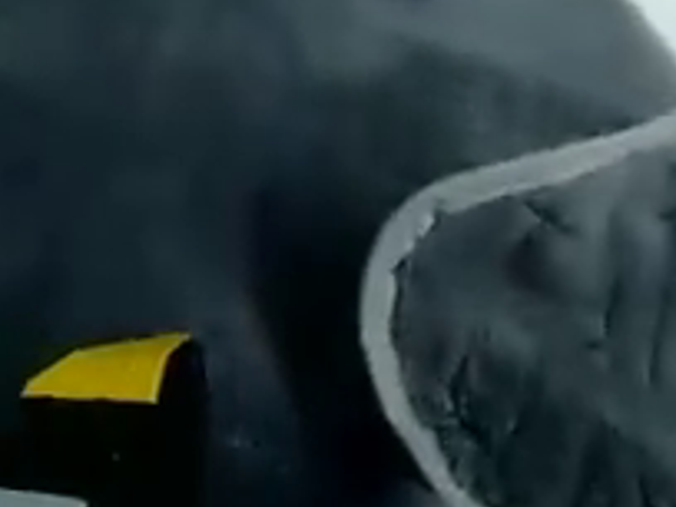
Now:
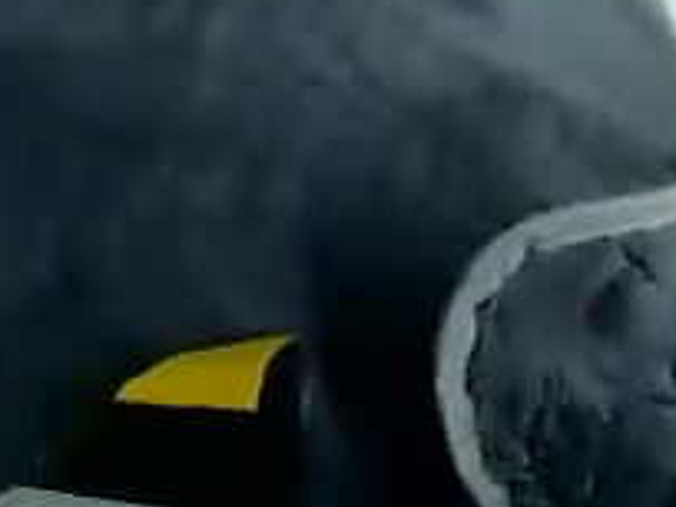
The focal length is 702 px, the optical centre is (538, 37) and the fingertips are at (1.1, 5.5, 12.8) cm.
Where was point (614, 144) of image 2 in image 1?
[555, 107]
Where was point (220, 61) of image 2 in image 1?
[168, 71]
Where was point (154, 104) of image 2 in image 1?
[107, 117]
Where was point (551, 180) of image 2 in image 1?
[487, 146]
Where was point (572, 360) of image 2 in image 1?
[496, 312]
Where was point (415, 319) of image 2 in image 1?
[344, 283]
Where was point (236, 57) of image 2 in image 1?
[184, 65]
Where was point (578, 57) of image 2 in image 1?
[517, 28]
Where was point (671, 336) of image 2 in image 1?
[595, 284]
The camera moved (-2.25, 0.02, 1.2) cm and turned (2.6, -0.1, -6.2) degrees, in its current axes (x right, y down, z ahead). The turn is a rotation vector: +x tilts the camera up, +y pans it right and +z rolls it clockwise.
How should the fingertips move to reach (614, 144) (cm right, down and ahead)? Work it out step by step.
In image 1: (555, 107)
Lens distortion: small
Corrected for the turn = (555, 107) rotated by (-2.6, 0.1, 6.2) degrees = (547, 141)
Shift in x = 547 − 614 = -67 px
Pixels from centre = 547 − 538 = 9 px
Depth = (focal length × move right − pixels from centre × move ahead) ÷ shift = (702 × (-2.25) − 9 × 1.2) ÷ (-67) = (-1579.5 − 10.8) ÷ (-67) = -1590.3 ÷ (-67) = 23.7 cm
Right of the camera = (x − centre x) × depth ÷ focal length = (614 − 538) × 23.7 ÷ 702 = 2.6 cm
Down from the camera = (y − centre y) × depth ÷ focal length = (144 − 37) × 23.7 ÷ 702 = 3.6 cm
From the fingertips = (right, down, depth) − fingertips = (2.6, 3.6, 23.7) − (1.1, 5.5, 12.8) = (1.5, -1.9, 10.9) cm
Would closing now pinch that exact spot? no
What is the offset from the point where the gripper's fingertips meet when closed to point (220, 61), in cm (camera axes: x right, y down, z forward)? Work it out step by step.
In image 1: (168, 71)
Lens distortion: too large to triangulate
Depth ≈ 15.4 cm
Right of the camera ≈ -7.5 cm
Down from the camera ≈ 0.6 cm
From the fingertips = (right, down, depth) − fingertips = (-7.5, 0.6, 15.4) − (1.1, 5.5, 12.8) = (-8.6, -4.9, 2.6) cm
Would closing now pinch that exact spot? no
